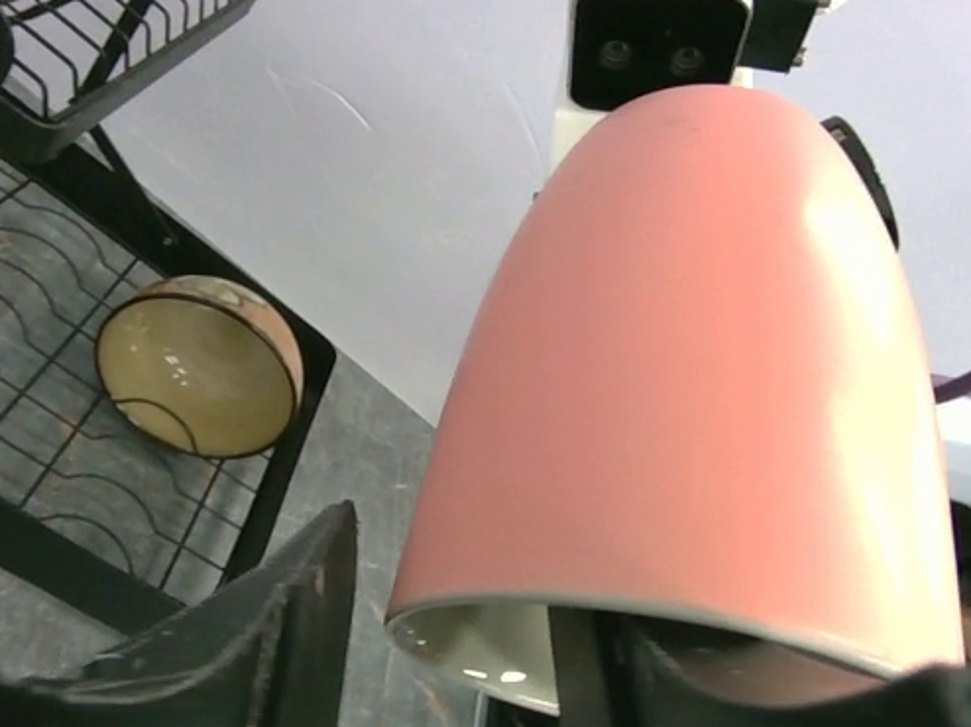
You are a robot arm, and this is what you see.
If the photo were mistakenly rotated 180 degrees and then flipped left-to-right, which side of centre would the salmon-pink mug be on, left or right?
A: right B: left
A: right

After the wrist spins the camera 360 degrees about its viewing axis, where does the salmon-pink mug appear, left or right?
A: left B: right
B: right

